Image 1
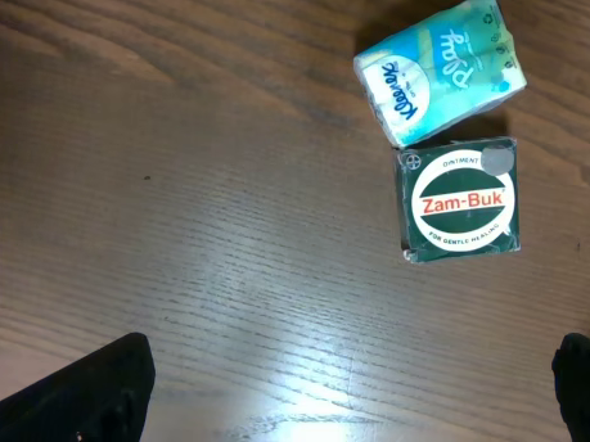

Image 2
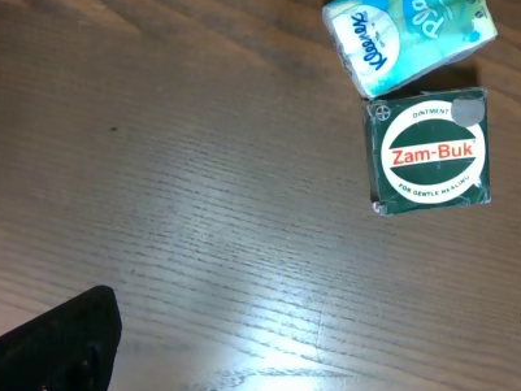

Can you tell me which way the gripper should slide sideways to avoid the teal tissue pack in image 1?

left

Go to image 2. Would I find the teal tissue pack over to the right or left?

right

